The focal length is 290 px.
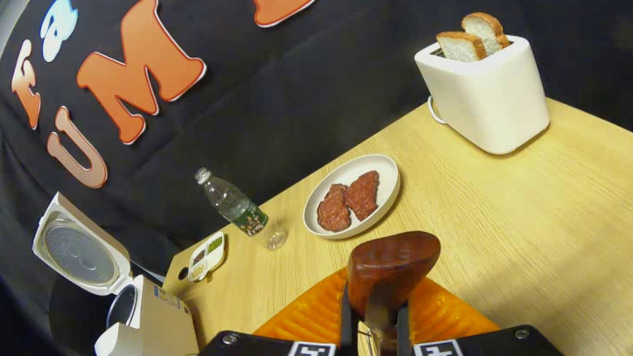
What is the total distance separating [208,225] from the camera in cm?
84.5

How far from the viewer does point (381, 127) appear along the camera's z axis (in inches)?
26.63

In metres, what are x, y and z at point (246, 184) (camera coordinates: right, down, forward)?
(-0.193, 0.025, 0.760)

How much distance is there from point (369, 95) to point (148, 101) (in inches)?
22.57

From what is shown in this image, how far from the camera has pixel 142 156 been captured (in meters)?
0.698

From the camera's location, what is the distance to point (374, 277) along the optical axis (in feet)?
0.281

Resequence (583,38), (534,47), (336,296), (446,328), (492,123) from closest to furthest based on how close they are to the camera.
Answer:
1. (446,328)
2. (336,296)
3. (492,123)
4. (583,38)
5. (534,47)

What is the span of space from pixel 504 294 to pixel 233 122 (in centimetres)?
65.5

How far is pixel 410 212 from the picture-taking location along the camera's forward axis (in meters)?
0.389

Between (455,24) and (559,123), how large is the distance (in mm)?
415

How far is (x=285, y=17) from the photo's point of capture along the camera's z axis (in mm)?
520

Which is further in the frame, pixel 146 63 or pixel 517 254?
pixel 146 63

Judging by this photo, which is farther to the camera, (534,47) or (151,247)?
(151,247)

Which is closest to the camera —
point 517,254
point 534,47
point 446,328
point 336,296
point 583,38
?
point 446,328

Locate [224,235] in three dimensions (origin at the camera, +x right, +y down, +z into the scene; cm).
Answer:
(-26.7, 19.0, 75.8)

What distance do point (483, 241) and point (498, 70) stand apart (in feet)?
0.748

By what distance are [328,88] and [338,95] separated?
0.032m

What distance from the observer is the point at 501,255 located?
0.791 ft

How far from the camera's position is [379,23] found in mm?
528

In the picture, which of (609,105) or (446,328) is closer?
(446,328)

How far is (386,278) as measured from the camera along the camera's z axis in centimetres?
8.5

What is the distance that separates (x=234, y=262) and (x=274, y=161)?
12.08 inches

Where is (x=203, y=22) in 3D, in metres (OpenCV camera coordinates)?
(-0.283, -0.383, 0.512)
